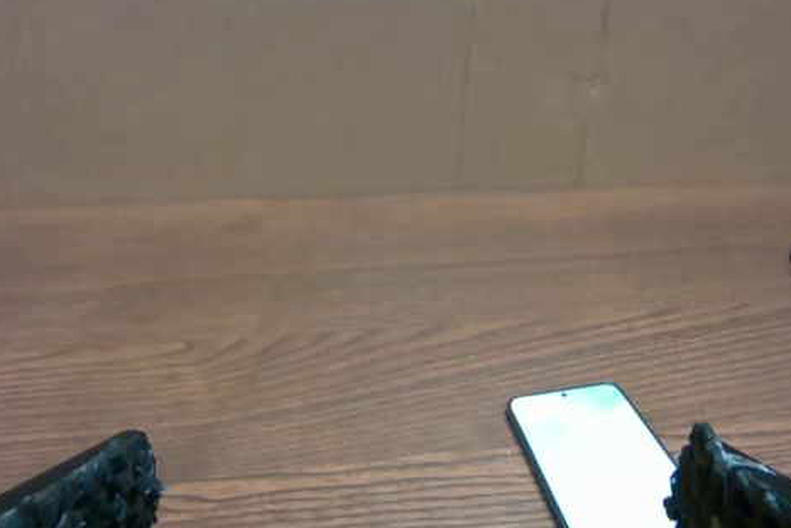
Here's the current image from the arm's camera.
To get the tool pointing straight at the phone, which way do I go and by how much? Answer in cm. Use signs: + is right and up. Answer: +9.5, -15.1
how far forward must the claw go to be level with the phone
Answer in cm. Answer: 14.7
